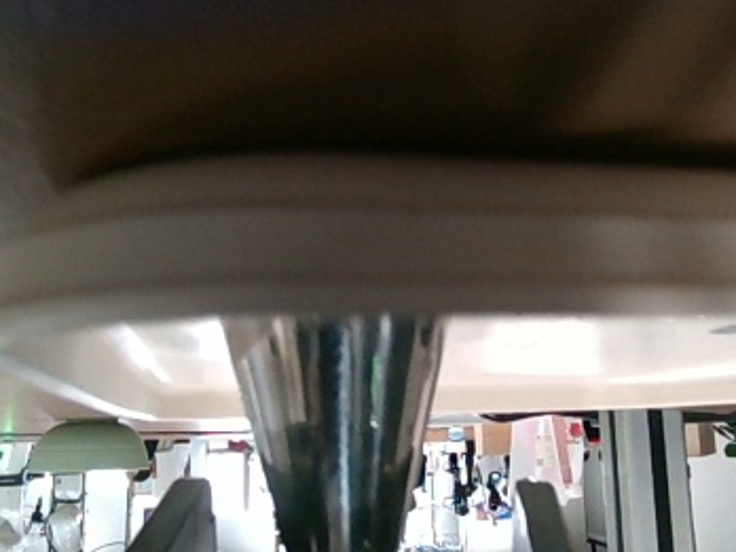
For this image, determine the depth of the spot at <622, 26>. 0.052 metres
Camera distance of the spot at <498, 119>? 0.064 metres
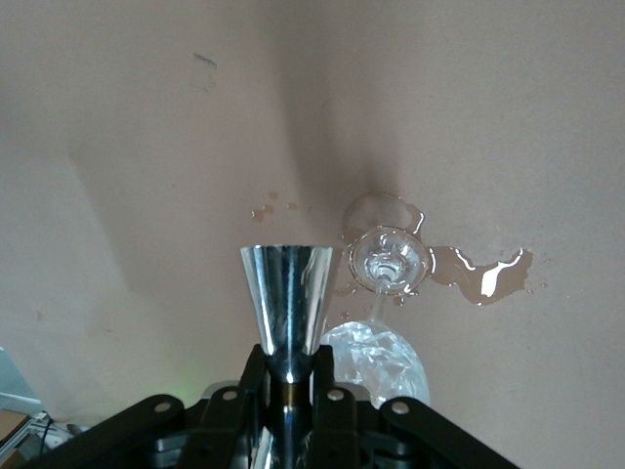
For this image, determine the depth of the spot at <510, 48>. 0.231 metres
Camera distance of the spot at <378, 169>? 0.293 metres
